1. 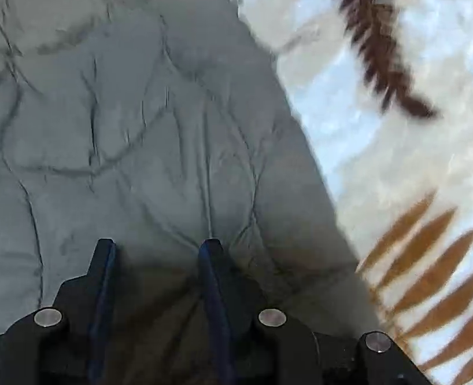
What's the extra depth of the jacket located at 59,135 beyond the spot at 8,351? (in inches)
3.4 inches
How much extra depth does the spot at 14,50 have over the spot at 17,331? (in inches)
4.0 inches
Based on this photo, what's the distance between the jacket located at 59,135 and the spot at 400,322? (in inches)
6.9 inches
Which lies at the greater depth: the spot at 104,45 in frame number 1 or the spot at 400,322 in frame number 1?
The spot at 104,45 in frame number 1
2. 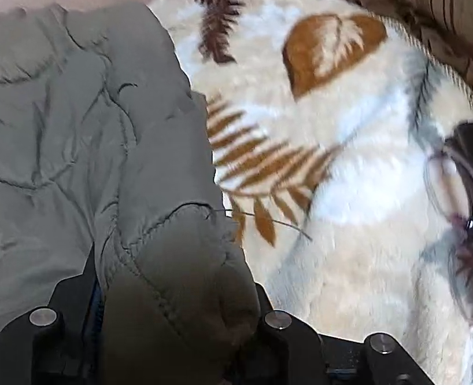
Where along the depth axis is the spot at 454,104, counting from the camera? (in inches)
10.1 inches
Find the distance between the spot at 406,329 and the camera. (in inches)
6.3 inches
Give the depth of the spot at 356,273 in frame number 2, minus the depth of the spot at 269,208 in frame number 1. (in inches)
2.4 inches
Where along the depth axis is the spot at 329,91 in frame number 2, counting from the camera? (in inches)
11.3 inches
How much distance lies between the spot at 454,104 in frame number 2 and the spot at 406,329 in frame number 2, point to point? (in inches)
7.7 inches
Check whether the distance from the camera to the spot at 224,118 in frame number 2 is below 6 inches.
No
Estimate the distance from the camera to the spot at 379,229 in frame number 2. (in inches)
7.9 inches
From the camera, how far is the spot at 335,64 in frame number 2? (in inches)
12.1 inches
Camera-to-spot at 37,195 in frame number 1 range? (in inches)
5.1 inches
